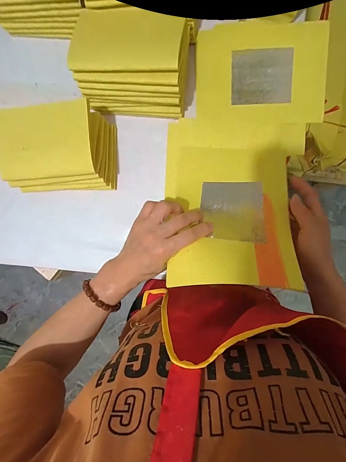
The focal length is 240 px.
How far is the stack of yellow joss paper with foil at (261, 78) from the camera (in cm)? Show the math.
Edges: (195, 72), (326, 72)
Physical size: about 22.8 cm
Apparent size = 326 - 195 = 131 px
Depth = focal length * physical size / apparent size = 240 * 22.8 / 131 = 41.8 cm
